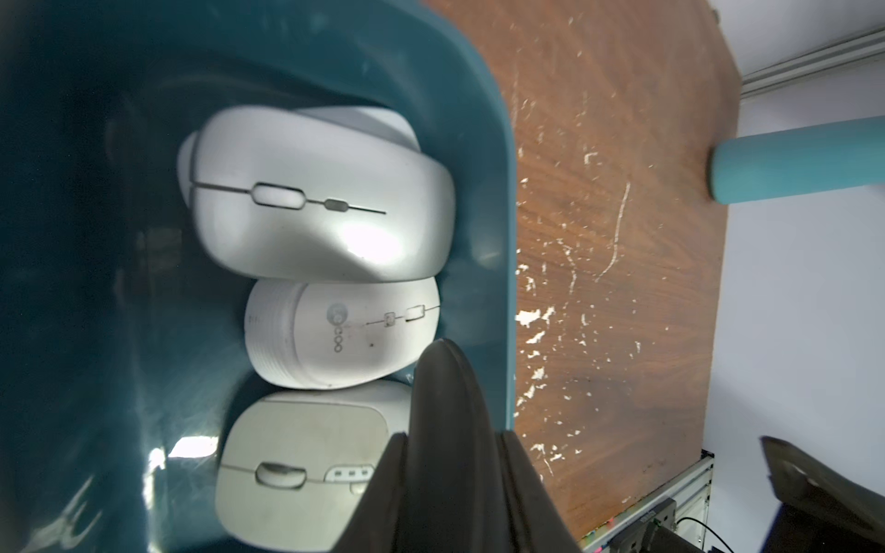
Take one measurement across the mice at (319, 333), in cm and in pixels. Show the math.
True span ~ 9.2 cm
Endpoints: (246, 335), (435, 332)
Span in pixels = sqrt((435 - 246)**2 + (335 - 332)**2) = 189 px
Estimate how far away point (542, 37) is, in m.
0.250
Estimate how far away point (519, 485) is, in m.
0.069
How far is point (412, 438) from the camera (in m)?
0.071
